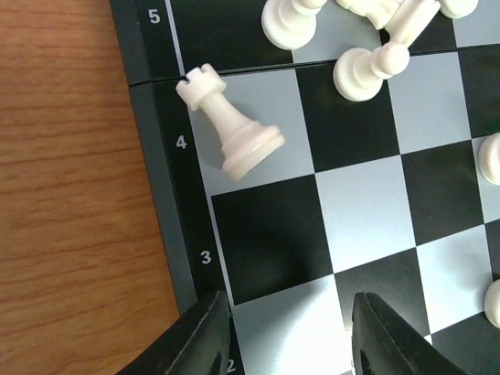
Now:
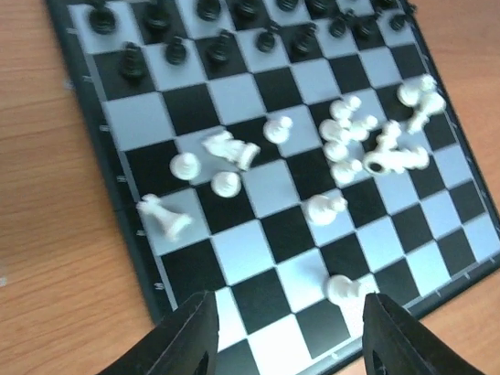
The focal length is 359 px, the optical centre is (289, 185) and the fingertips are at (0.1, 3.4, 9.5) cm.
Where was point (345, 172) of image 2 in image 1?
out of view
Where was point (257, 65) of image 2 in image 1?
out of view
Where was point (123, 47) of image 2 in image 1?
out of view
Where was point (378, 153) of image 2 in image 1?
out of view
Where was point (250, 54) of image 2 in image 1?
out of view
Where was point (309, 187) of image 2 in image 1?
[486, 114]
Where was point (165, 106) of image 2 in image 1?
out of view
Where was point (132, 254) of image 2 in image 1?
[154, 180]
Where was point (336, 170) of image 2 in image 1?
out of view
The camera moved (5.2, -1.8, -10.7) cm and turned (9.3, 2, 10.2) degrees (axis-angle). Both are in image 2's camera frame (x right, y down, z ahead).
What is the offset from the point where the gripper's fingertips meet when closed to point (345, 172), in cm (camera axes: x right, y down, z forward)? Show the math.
Match in image 1: out of view, so can't triangulate
Depth: about 24.4 cm
Right of the camera = (x - centre x) * depth / focal length = (345 - 289) * 24.4 / 359 = 3.8 cm
Down from the camera = (y - centre y) * depth / focal length = (172 - 185) * 24.4 / 359 = -0.9 cm
Offset = (right, down, depth) - fingertips = (3.8, -0.9, 24.4) - (0.1, 3.4, 9.5) = (3.7, -4.3, 14.9) cm
If I closed now, would that point be between the fingertips? no
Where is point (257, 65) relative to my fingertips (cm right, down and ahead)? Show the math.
Match in image 1: out of view, so can't triangulate
Depth: about 25.0 cm
Right of the camera = (x - centre x) * depth / focal length = (257 - 289) * 25.0 / 359 = -2.2 cm
Down from the camera = (y - centre y) * depth / focal length = (65 - 185) * 25.0 / 359 = -8.4 cm
Offset = (right, down, depth) - fingertips = (-2.2, -8.4, 25.0) - (0.1, 3.4, 9.5) = (-2.3, -11.8, 15.5) cm
If I closed now, would that point be between the fingertips? no
